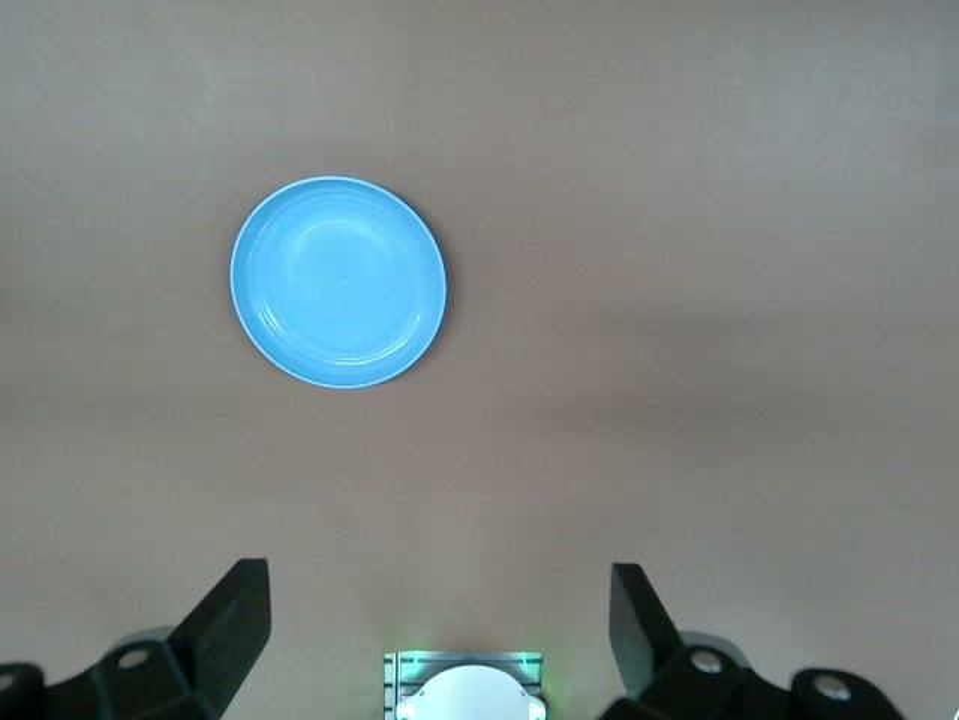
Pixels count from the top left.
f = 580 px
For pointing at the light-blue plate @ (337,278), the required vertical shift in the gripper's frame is up.
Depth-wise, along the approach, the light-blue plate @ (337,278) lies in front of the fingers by 15.9 in.
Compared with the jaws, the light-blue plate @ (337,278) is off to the left.
